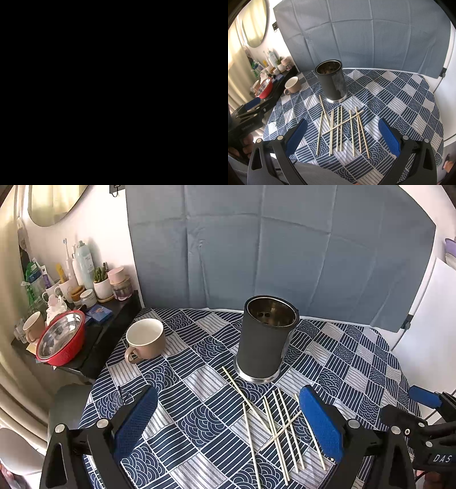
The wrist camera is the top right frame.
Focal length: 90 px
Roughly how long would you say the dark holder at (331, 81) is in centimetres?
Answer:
20 centimeters.
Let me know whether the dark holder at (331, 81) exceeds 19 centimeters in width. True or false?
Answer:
False.
